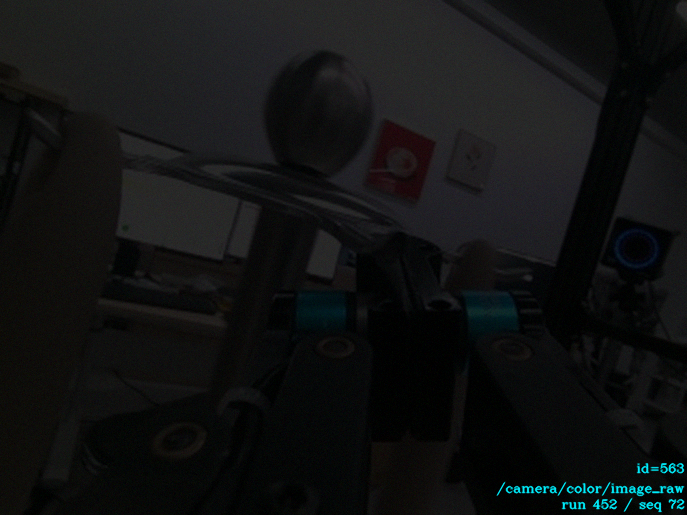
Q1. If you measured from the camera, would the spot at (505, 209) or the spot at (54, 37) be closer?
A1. Of the spot at (505, 209) and the spot at (54, 37), the lower depth value goes to the spot at (54, 37).

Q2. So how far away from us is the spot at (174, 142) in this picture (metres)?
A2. The camera is separated from the spot at (174, 142) by 2.74 m.

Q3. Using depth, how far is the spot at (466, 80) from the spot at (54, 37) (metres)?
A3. Straight-line distance, the spot at (466, 80) to the spot at (54, 37): 2.63 m.

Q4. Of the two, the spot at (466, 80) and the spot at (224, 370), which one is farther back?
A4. Checking the spot at (466, 80) against the spot at (224, 370), the farther from the camera turns out to be the spot at (466, 80).

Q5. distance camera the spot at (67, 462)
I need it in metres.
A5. From the viewpoint of this photo, the spot at (67, 462) is 1.54 m away.

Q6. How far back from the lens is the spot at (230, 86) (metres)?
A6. The estimated depth of the spot at (230, 86) from the camera is 2.81 m.

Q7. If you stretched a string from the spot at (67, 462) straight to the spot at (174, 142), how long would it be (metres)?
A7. The 3D distance between the spot at (67, 462) and the spot at (174, 142) comes to 1.81 m.

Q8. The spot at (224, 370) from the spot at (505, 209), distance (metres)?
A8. The spot at (224, 370) and the spot at (505, 209) are 3.85 m apart.

